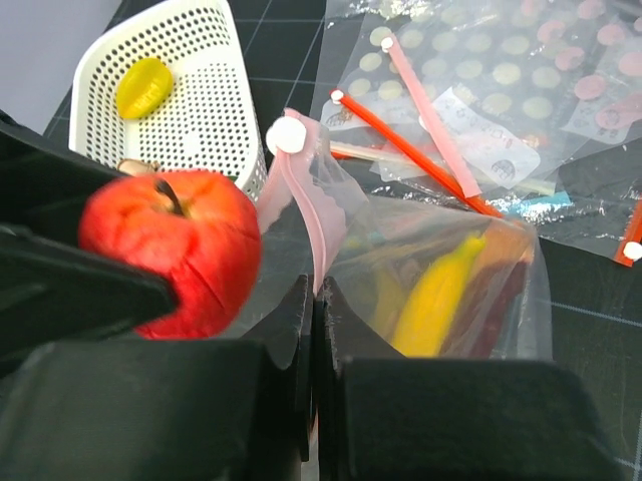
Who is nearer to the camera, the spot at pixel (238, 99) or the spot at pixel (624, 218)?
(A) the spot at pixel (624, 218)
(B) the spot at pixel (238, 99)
A
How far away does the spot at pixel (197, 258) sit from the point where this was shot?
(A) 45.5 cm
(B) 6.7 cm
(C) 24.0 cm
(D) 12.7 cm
D
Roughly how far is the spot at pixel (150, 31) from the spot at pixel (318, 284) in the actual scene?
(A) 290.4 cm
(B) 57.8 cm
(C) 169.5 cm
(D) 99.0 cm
B
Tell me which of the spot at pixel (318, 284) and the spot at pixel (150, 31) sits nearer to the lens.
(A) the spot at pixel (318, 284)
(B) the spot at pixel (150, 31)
A
